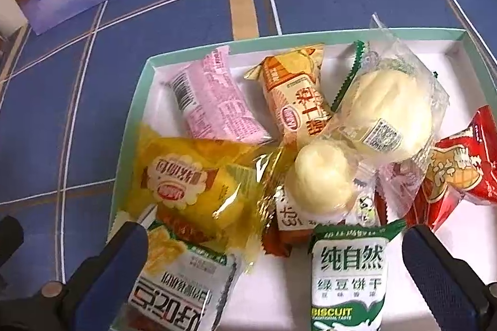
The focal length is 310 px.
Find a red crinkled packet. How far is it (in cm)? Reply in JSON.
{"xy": [474, 167], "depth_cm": 14.9}
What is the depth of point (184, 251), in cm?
14.9
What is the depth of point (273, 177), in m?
0.181
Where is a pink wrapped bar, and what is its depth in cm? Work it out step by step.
Position in the image: (215, 97)
Opposite edges: (185, 121), (242, 94)
Size in the image = √((242 − 185)² + (121 − 94)²) = 63 px
True size ≈ 4.6 cm
Depth = focal length × true size / size in the image = 310 × 4.6 / 63 = 22.6 cm
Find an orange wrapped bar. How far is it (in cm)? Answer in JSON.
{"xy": [297, 95], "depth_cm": 19.6}
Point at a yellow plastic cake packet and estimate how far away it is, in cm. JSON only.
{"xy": [188, 182], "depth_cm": 17.1}
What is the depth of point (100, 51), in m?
0.327
